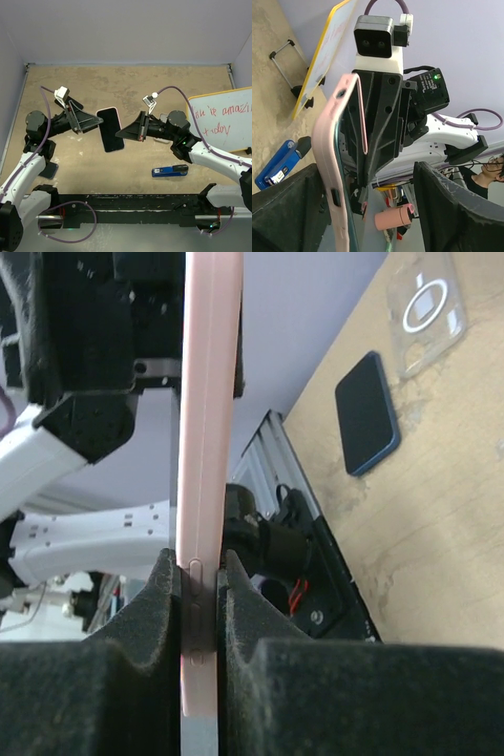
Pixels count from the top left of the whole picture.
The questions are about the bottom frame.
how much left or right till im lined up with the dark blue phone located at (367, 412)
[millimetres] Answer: Right: 177 millimetres
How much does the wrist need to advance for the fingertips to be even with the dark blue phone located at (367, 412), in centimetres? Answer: 31.2 centimetres
